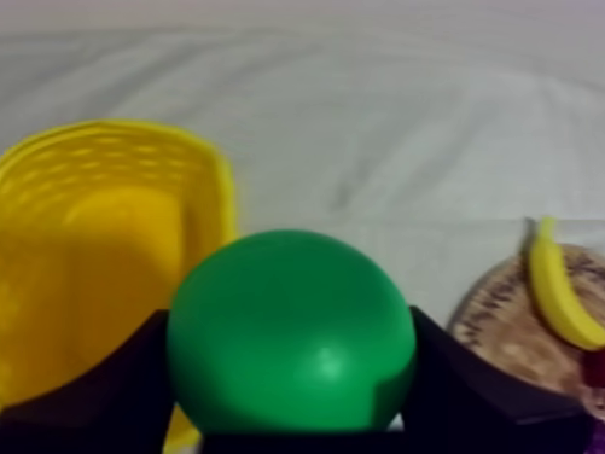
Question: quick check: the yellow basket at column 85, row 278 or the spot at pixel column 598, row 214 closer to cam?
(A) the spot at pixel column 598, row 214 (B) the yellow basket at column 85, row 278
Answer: (B) the yellow basket at column 85, row 278

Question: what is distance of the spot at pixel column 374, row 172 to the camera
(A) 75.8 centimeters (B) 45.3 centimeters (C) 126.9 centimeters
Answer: (B) 45.3 centimeters

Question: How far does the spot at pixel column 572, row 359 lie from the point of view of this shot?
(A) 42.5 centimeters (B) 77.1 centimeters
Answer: (A) 42.5 centimeters

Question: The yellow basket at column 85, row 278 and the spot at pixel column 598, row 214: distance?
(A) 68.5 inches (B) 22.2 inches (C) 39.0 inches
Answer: (B) 22.2 inches

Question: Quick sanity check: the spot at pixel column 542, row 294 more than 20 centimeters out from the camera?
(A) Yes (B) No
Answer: (A) Yes

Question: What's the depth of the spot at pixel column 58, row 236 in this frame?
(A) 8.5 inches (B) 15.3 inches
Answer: (B) 15.3 inches

